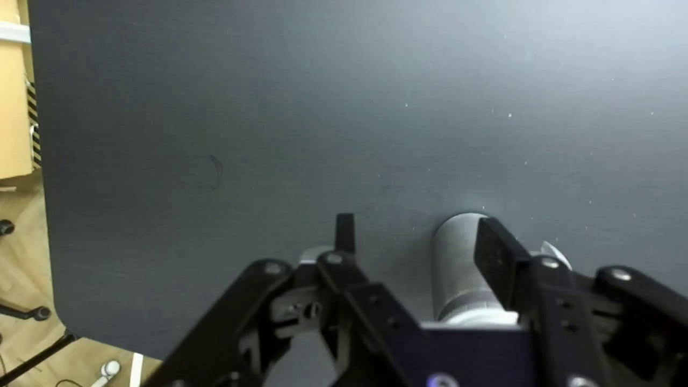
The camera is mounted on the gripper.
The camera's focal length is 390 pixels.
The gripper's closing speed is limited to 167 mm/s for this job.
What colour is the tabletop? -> Dark grey
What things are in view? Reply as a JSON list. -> ["robot gripper", "dark tabletop", "grey metallic cylinder", "wooden floor", "black chair legs with casters", "black and yellow striped tape"]
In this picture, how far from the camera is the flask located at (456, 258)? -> 38.7 cm
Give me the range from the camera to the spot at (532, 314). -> 10.6 cm
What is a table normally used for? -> It gives a flat surface for putting things on.
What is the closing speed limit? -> The gripper's closing speed is limited to 167 mm/s.
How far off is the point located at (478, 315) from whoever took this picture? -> 28.5 cm
